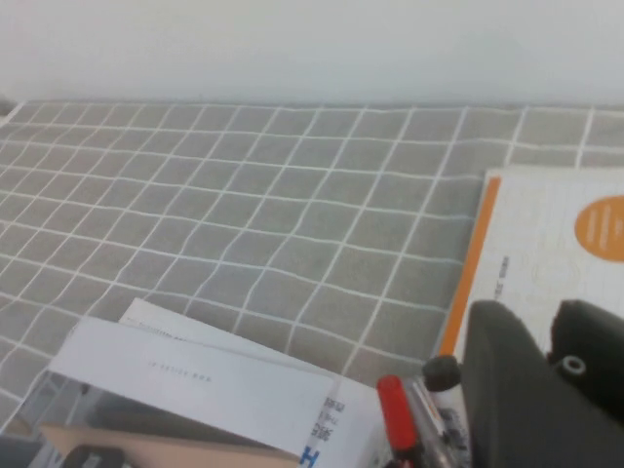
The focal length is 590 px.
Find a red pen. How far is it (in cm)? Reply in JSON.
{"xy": [402, 433], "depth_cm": 21.0}
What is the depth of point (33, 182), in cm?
67.7
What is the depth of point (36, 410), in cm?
40.0
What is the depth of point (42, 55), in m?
0.742
